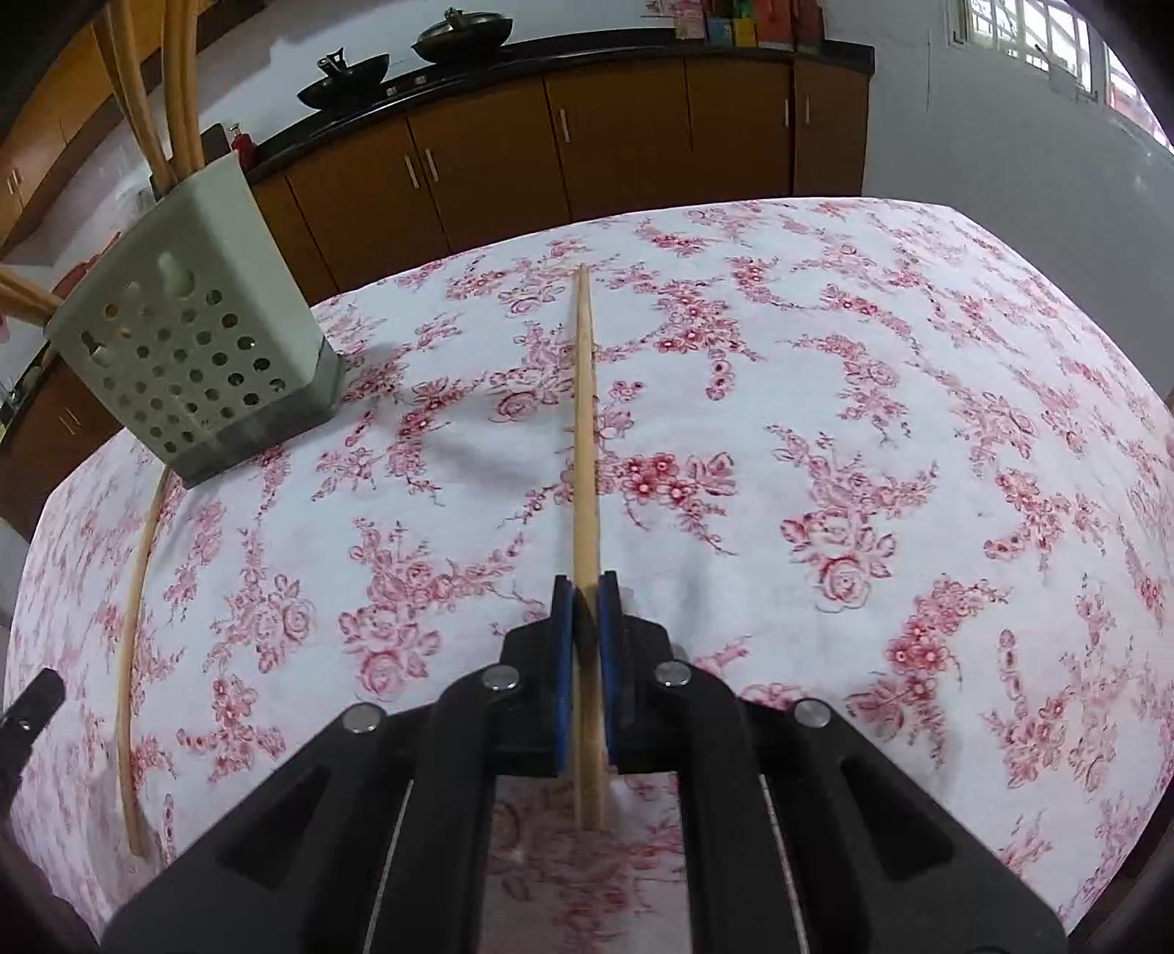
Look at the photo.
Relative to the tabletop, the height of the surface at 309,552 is zero inches.
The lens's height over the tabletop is five inches.
